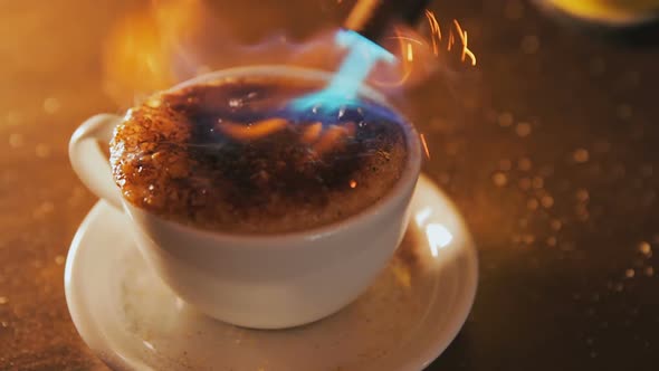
the cup handle - width = 1.1 cm
the cup rim at <323, 228> length estimate = 9.0 cm
the blue flame at <346, 73> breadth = 1.8 cm
gripper opening for the white coffee cup = 9.7 cm
the coffee drink estimated length = 9.0 cm
